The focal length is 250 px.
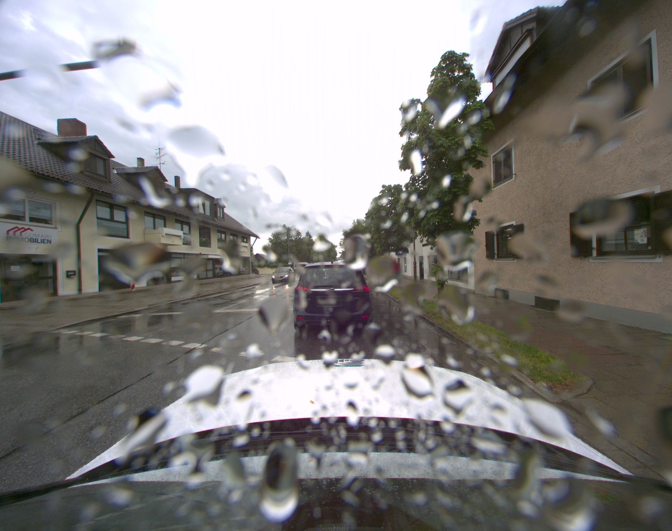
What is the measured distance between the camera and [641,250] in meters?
5.11

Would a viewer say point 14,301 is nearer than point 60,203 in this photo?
Yes

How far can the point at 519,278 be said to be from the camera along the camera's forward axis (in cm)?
873

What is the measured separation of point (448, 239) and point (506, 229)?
4591 millimetres

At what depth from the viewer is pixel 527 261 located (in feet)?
27.3

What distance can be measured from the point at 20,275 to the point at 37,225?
11.9 ft

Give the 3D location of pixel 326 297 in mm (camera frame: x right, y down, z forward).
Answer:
(-292, 699, 5306)

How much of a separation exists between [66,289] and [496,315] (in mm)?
19921

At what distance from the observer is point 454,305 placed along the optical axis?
29.2ft

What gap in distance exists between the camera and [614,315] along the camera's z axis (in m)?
5.61

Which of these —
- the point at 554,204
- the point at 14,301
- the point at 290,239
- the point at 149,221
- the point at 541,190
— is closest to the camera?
the point at 554,204

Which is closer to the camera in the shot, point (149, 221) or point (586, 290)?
point (586, 290)

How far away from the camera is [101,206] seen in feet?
51.1

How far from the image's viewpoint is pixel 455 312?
7107 mm

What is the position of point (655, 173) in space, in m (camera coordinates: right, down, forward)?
(5.94, -1.68, 4.75)

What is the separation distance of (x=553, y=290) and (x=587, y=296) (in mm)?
1050

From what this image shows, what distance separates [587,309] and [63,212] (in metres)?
22.4

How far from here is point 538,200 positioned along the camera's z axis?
7740 millimetres

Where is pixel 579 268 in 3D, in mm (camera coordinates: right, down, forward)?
(6100, 111, 6431)

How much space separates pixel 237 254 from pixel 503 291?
31737mm

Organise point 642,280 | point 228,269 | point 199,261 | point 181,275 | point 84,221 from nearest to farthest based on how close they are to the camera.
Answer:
point 642,280, point 84,221, point 181,275, point 199,261, point 228,269

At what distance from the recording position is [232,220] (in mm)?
38041
